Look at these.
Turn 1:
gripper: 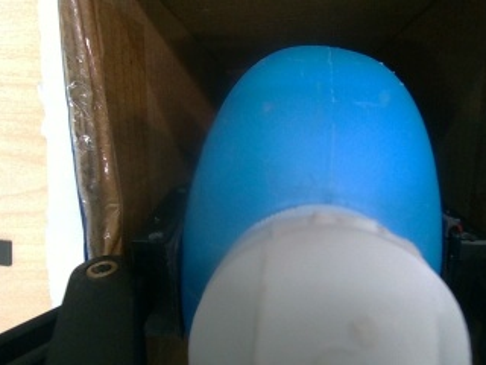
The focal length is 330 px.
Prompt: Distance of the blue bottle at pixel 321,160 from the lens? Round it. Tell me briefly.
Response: Looks like 6 centimeters.

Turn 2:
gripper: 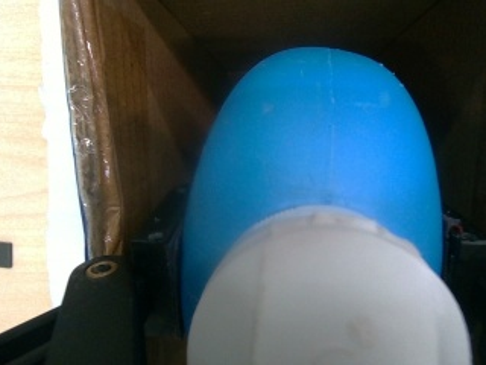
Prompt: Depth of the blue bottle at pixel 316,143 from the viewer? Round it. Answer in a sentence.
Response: The depth is 6 centimeters.

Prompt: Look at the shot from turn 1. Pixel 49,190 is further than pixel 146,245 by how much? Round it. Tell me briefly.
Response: 18 centimeters more distance.

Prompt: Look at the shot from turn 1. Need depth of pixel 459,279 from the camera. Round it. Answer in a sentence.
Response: I'd estimate 7 centimeters.

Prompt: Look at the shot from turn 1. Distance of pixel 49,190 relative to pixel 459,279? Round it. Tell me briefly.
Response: approx 27 centimeters

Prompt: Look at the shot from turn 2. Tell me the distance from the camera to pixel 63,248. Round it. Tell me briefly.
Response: About 26 centimeters from the camera.

